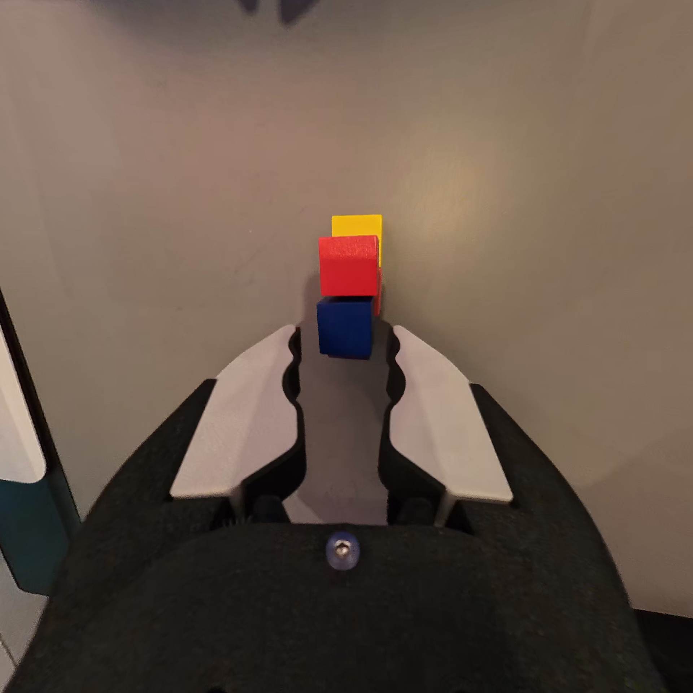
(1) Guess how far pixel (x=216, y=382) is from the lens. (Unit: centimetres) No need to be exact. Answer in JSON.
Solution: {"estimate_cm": 9}
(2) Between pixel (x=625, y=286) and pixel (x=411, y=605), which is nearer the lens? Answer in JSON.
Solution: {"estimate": "pixel (x=411, y=605)"}
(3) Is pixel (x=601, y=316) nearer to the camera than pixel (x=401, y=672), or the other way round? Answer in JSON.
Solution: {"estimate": "pixel (x=401, y=672)"}
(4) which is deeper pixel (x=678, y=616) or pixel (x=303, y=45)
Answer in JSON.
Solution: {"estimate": "pixel (x=678, y=616)"}
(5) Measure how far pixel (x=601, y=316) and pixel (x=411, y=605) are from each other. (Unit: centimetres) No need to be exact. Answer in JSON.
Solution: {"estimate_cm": 19}
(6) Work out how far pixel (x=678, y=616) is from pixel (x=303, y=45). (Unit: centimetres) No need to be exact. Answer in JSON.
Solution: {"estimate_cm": 44}
